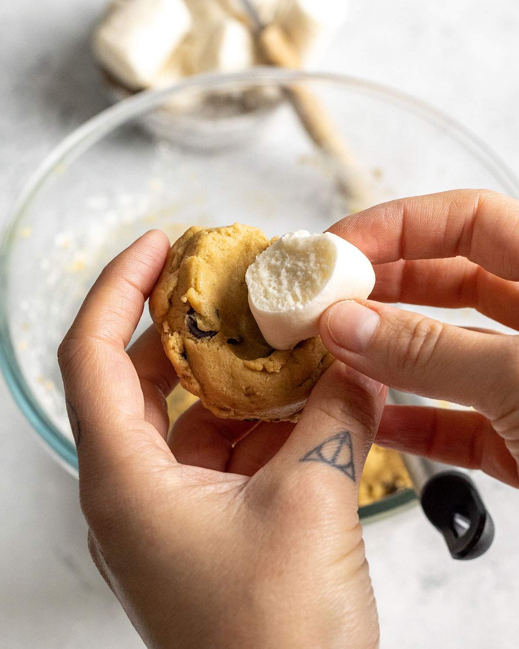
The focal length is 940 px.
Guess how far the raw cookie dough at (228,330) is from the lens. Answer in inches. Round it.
12
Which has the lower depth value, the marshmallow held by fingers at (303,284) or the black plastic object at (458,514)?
marshmallow held by fingers
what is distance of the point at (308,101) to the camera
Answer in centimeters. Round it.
43
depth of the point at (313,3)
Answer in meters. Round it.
0.44
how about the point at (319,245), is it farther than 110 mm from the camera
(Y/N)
Y
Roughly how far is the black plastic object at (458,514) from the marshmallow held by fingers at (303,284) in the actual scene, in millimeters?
109
